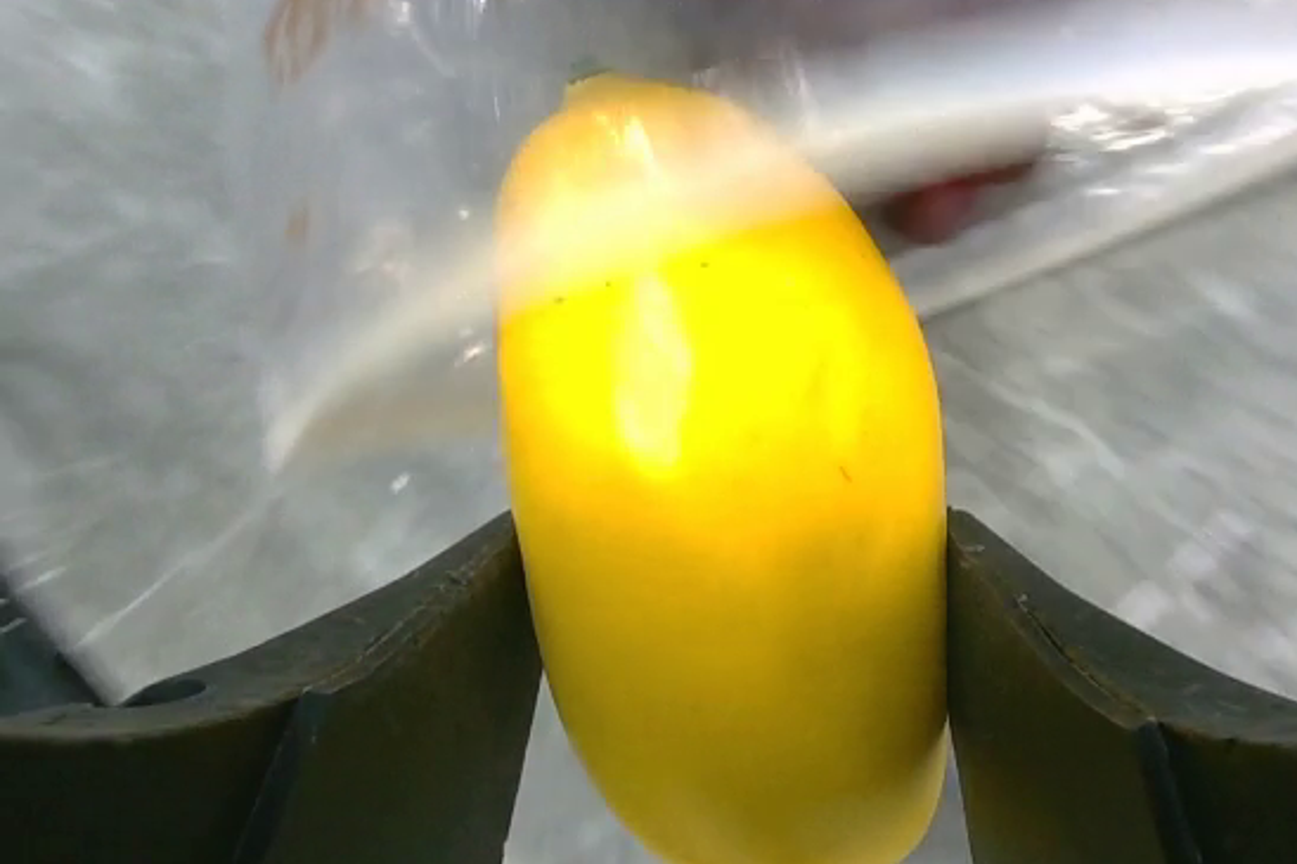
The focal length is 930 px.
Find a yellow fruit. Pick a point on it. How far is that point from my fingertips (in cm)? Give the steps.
Where the fingertips would meet: pixel (742, 530), depth: about 14.9 cm
Yellow fruit: pixel (723, 417), depth: about 10.9 cm
Forward = object depth - fingertip depth = 10.9 - 14.9 = -4.0 cm
Right of the fingertips: about -0.1 cm
Down from the fingertips: about -1.8 cm
Straight-line distance = sqrt(forward^2 + right^2 + down^2) = sqrt((-4.0)^2 + (-0.1)^2 + (-1.8)^2) = 4.4 cm
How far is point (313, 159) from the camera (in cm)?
20.3
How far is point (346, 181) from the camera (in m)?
0.20
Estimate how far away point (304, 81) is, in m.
0.20
